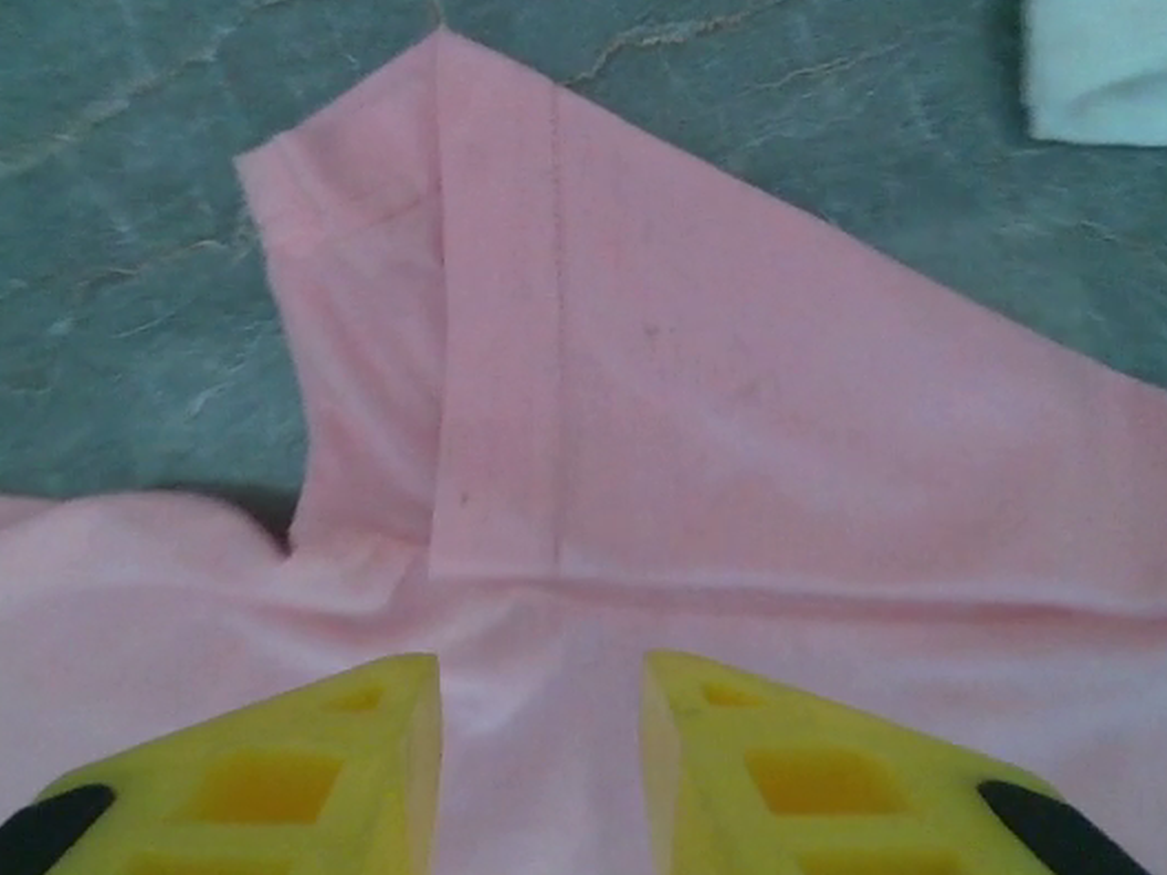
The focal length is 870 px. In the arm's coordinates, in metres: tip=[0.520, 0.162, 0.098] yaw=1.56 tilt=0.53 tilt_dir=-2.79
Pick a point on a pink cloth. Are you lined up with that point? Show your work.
Pink cloth: at (628, 412)
Where the gripper would land: (620, 561)
Offset right in the picture ≈ 0.002 m
Offset up in the picture ≈ 0.029 m
Picture right, in the arm's axes = (cos(yaw), sin(yaw)) = (cos(1.56), sin(1.56)) = (0.011, 1.000)
Picture up, in the arm's axes = (-sin(yaw), cos(yaw)) = (-1.000, 0.011)
Move = offset right · picture right + offset up · picture up = 0.002 · (0.011, 1.000) + 0.029 · (-1.000, 0.011) = (-0.029, 0.002) m
Goal = tip + move = (0.520, 0.162) + (-0.029, 0.002) = (0.491, 0.164) m
Length of the move = √((-0.029)² + 0.002²) = 0.029 m
Lined up (within 0.02 m)? 0.029 ≥ 0.02, so no
